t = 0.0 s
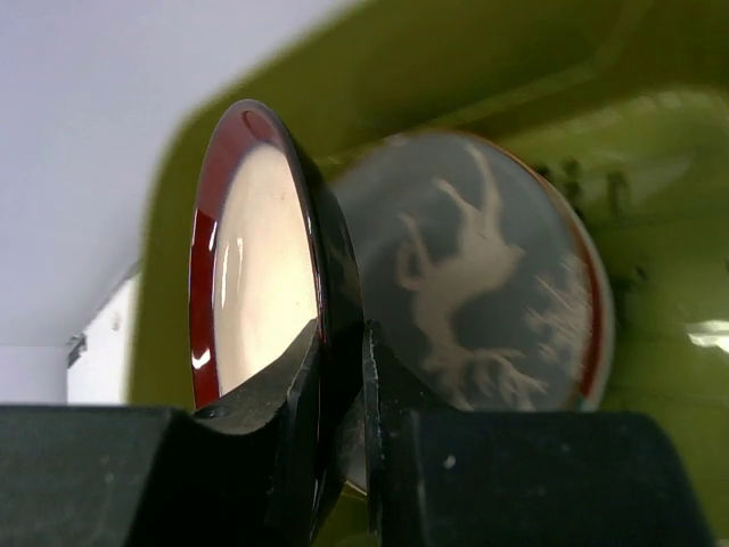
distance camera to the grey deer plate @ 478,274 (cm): 23.6
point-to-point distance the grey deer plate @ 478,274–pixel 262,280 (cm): 11.2
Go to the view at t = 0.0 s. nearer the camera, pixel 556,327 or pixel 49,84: pixel 556,327
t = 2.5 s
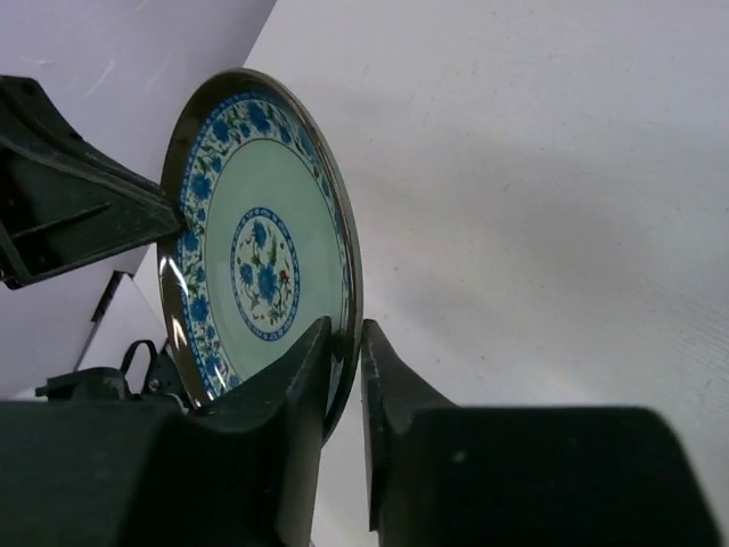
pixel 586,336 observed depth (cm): 30.2
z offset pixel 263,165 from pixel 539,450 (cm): 14.2
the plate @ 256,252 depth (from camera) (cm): 18.9
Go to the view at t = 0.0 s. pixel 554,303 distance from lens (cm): 20.7
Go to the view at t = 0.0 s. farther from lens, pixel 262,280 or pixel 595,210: pixel 595,210
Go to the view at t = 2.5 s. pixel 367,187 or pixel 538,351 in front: pixel 538,351
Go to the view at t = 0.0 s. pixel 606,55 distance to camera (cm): 21.9
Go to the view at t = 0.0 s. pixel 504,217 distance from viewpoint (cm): 22.8
